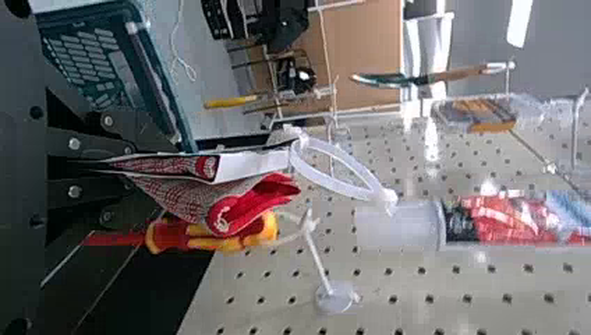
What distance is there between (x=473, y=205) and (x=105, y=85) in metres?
0.506

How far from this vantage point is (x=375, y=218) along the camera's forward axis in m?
0.206

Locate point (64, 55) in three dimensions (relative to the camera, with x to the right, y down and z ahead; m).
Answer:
(-0.337, -0.159, 0.430)

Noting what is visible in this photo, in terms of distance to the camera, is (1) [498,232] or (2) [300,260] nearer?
(1) [498,232]

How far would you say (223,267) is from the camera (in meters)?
0.316

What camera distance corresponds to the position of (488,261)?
0.267 meters

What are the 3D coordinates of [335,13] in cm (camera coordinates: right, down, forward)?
(36.6, -160.1, 315.8)

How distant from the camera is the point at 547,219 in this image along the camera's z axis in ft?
0.594

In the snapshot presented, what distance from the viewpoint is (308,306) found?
26.0 centimetres

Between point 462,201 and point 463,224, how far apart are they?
0.018 meters

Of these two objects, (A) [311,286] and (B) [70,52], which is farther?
(B) [70,52]

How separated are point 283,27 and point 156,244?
2.757 metres

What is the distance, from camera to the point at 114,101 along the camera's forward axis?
0.469 meters

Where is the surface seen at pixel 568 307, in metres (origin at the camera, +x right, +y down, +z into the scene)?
(0.198, 0.105, 0.223)

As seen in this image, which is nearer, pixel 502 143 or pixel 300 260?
pixel 300 260

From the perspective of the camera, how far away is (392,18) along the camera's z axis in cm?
314.9

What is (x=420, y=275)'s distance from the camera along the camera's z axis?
10.52 inches

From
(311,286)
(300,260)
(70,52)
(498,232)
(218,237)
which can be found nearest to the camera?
(498,232)

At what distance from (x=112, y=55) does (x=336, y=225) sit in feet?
1.288

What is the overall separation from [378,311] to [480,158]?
275mm

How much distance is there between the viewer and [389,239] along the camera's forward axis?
0.675ft

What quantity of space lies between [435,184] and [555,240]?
20.2 cm

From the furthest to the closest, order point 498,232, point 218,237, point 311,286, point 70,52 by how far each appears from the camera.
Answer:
1. point 70,52
2. point 311,286
3. point 218,237
4. point 498,232
